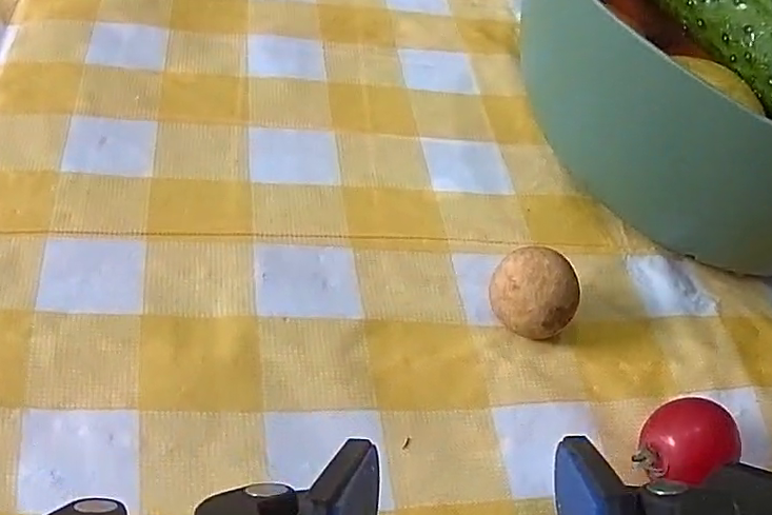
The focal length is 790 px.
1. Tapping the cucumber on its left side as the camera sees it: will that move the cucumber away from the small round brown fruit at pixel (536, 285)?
yes
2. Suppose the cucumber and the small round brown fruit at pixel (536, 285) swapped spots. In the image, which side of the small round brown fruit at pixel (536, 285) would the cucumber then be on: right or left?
left
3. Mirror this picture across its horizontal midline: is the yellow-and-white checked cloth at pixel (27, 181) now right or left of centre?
left
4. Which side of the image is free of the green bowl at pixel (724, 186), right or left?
left
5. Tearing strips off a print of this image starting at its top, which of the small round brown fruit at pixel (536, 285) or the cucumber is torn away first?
the cucumber
